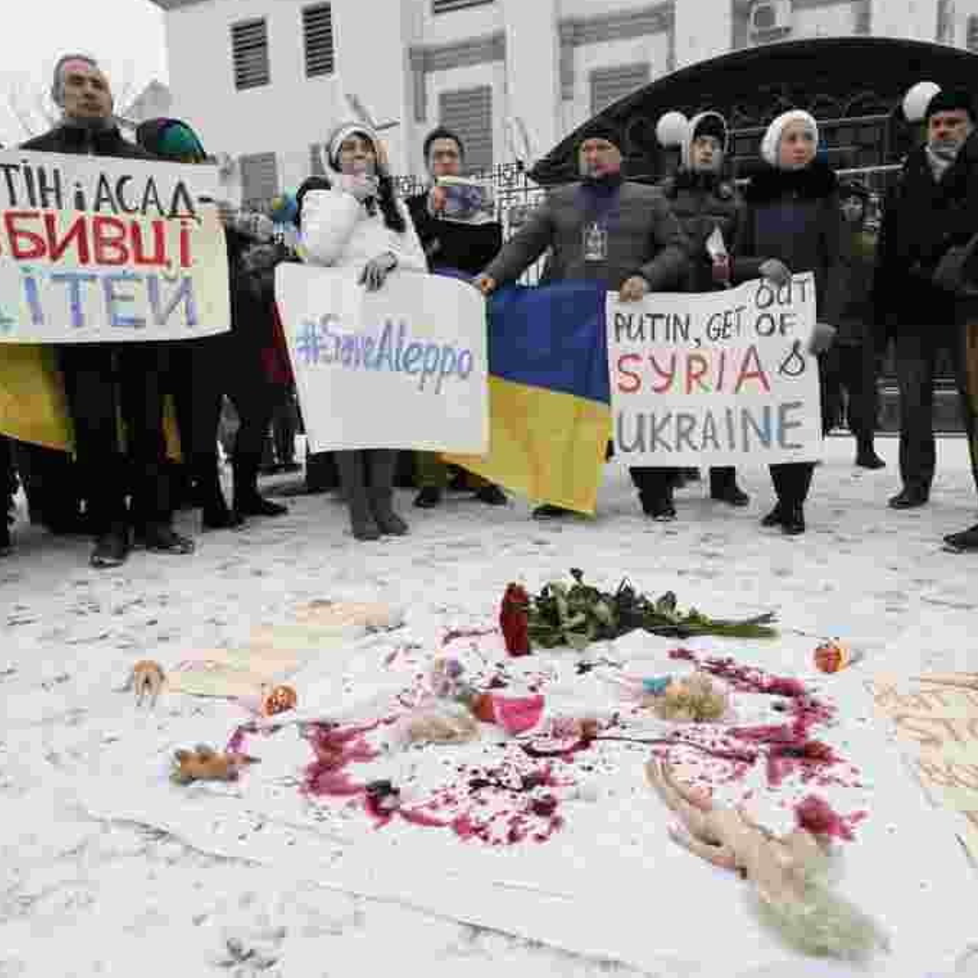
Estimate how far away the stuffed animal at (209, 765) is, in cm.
155.1
